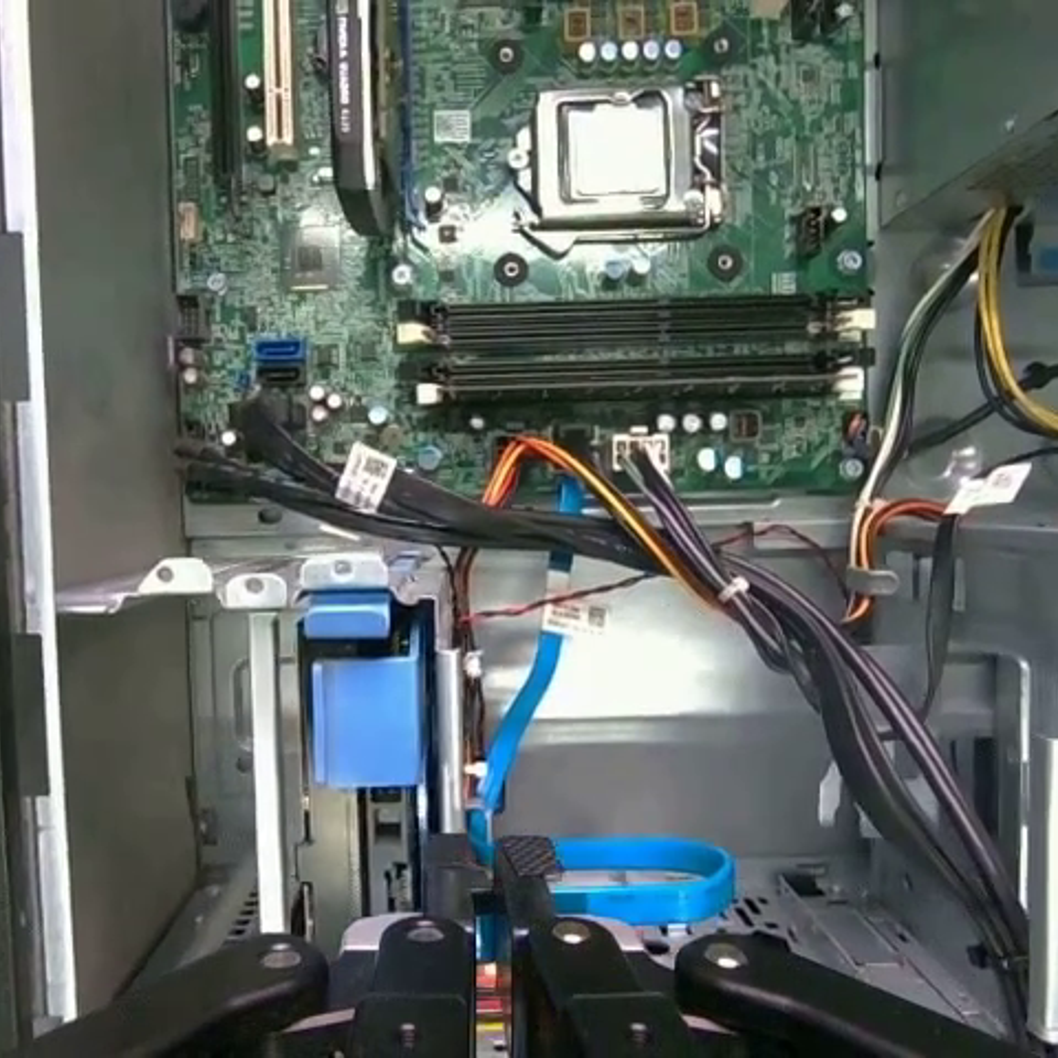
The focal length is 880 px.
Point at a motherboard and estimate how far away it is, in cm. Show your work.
Position in the image: (472, 221)
Edge pixels: (175, 247), (867, 247)
Span in the image = 867 - 175 = 692 px
Actual span ≈ 24.6 cm
Distance from the camera = focal length * actual span / span in the image = 880 * 24.6 / 692 = 31.3 cm
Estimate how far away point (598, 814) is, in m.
0.34
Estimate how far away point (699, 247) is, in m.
0.31
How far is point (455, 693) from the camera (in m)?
0.19
